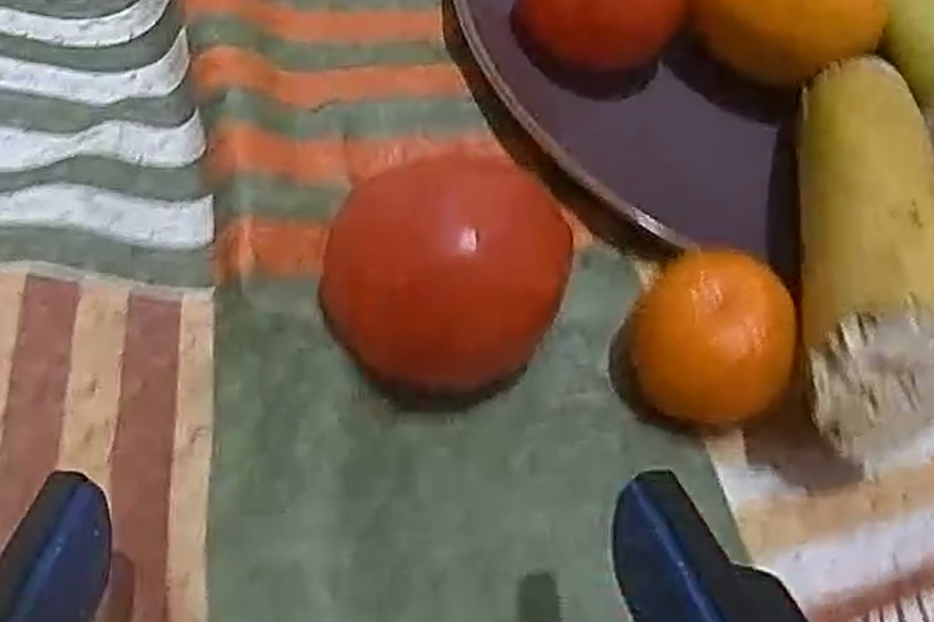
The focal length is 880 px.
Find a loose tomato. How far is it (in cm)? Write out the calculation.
Position in the image: (448, 275)
Opposite edges: (418, 399), (469, 151)
Size in pixels = sqrt((469 - 418)^2 + (399 - 151)^2) = 253 px
Actual size: about 5.1 cm
Distance from the camera = focal length * actual size / size in pixels = 880 * 5.1 / 253 = 17.7 cm
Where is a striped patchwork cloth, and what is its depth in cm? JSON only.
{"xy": [22, 23], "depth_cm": 23.8}
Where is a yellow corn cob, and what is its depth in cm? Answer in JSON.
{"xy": [878, 252], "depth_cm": 15.6}
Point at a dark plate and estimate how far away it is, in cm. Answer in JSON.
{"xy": [665, 136], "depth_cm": 23.1}
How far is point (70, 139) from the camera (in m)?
0.22
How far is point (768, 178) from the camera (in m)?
0.23
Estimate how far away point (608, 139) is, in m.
0.23
